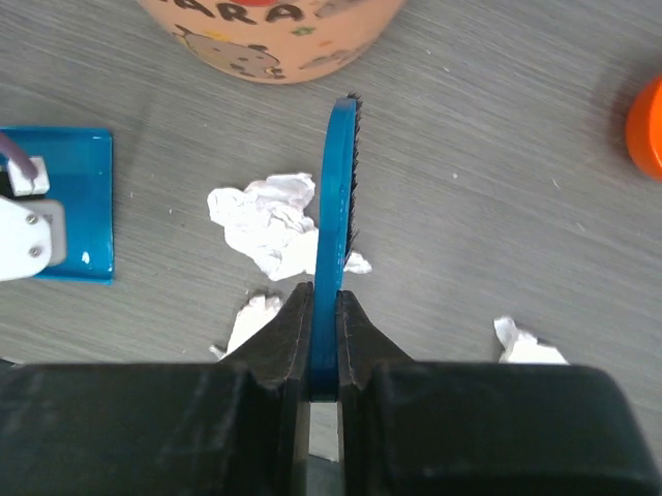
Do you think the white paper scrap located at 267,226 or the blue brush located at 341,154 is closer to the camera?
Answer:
The blue brush
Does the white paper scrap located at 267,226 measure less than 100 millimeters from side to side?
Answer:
Yes
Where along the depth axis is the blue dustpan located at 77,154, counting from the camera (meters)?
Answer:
0.330 meters
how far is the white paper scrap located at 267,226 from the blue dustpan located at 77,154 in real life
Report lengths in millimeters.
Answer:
166 millimeters
